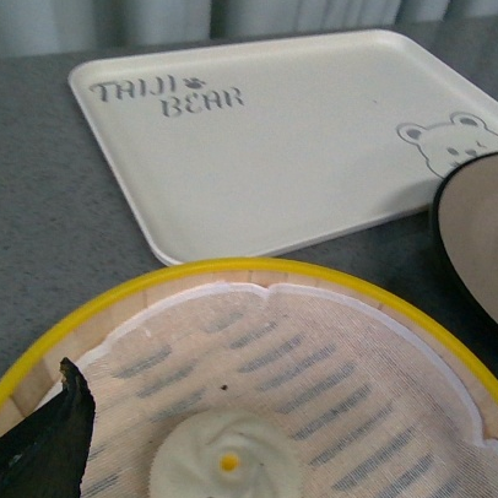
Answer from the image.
### If the bun located at <226, 486> and the bear drawing located at <459, 141> are sorted by x with reverse=False, which ends up last, the bear drawing located at <459, 141> or the bun located at <226, 486>?
the bear drawing

### If every pixel's x is replaced by the image width minus x, which side of the bun located at <226, 486> does the bear drawing located at <459, 141> land on, left or right?
left

### Calling sorted(objects, key=lambda o: o.y) on pixel coordinates with y pointing down, which is last, the bear drawing located at <459, 141> or the bun located at <226, 486>?
the bun

### Suppose someone stood far beyond both objects, looking straight back toward the camera. Which would be farther from them, the bun located at <226, 486> or the bear drawing located at <459, 141>?
the bun

### If a background remover erased everything farther away than the nearer of the bear drawing located at <459, 141> and the bun located at <226, 486>, would the bear drawing located at <459, 141> survive?
no

### If the robot collected items in top-down order as shown in the photo, which of the bear drawing located at <459, 141> or the bun located at <226, 486> would be collected earlier?
the bear drawing

